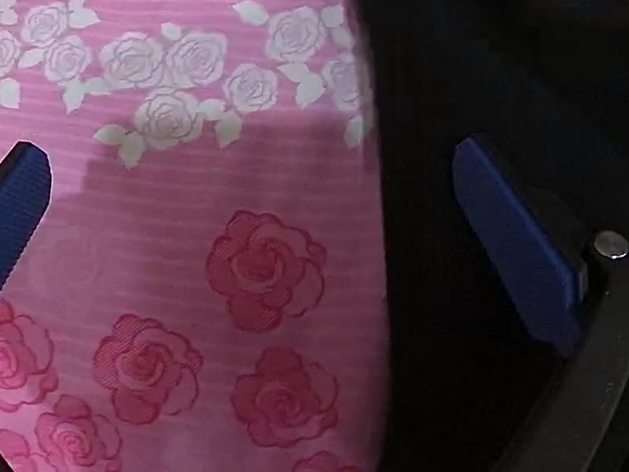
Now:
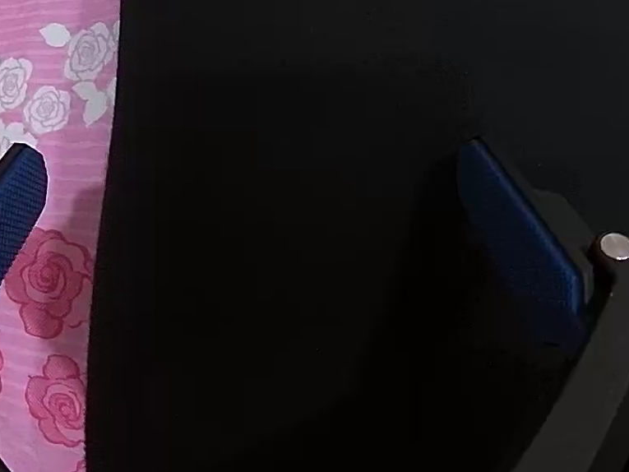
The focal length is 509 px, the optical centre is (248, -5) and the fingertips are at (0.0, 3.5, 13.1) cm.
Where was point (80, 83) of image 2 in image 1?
[287, 64]
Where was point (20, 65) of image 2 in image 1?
[212, 38]
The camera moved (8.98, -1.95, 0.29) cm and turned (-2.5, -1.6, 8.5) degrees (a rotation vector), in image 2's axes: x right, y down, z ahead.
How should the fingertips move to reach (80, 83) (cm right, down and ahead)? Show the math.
Same point in image 1: (287, 64)
Lens distortion: small
With the camera's turn undone = (287, 64) rotated by (2.5, 1.6, -8.5) degrees = (309, 34)
Disparity in x = 309 - 80 = 229 px
Pixels from centre = 309 - 248 = 61 px
Depth = (focal length · move right - pixels from centre · move ahead) / disparity = (509 · 8.98 - 61 · 0.29) / 229 = (4570.82 - 17.69) / 229 = 4553.13 / 229 = 19.9 cm
Right of the camera ≈ -6.9 cm
Down from the camera ≈ 3.6 cm
From the fingertips = (right, down, depth) - fingertips = (-6.9, 3.6, 19.9) - (0.0, 3.5, 13.1) = (-6.9, 0.1, 6.8) cm
Would the fingertips close on that exact spot? no
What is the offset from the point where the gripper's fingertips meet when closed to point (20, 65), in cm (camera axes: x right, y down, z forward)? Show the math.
Same point in image 1: (212, 38)
Lens distortion: too large to triangulate
Estimated depth ≈ 20.0 cm
Right of the camera ≈ -9.7 cm
Down from the camera ≈ 3.0 cm
From the fingertips = (right, down, depth) - fingertips = (-9.7, 3.0, 20.0) - (0.0, 3.5, 13.1) = (-9.7, -0.5, 6.9) cm
Would the fingertips close on that exact spot? no
